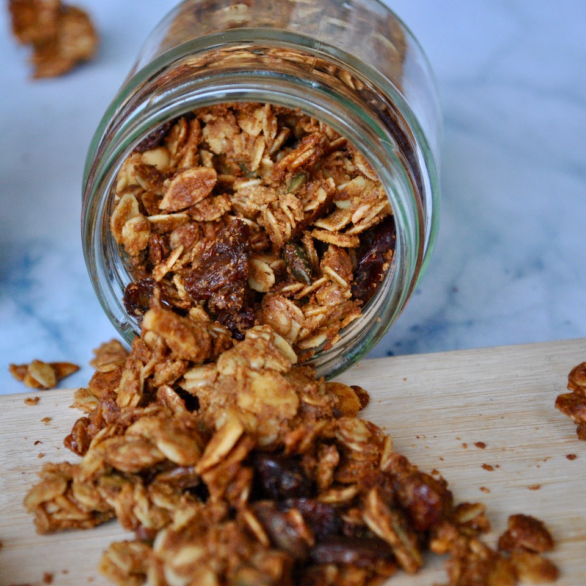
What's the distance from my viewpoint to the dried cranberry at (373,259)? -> Roughly 25.7 cm
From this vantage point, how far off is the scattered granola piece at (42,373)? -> Roughly 28.2 cm
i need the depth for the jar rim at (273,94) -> Roughly 23.3 cm
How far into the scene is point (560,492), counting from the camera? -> Roughly 23.6 cm
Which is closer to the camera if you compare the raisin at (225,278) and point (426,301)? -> The raisin at (225,278)
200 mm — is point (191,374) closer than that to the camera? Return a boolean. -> False
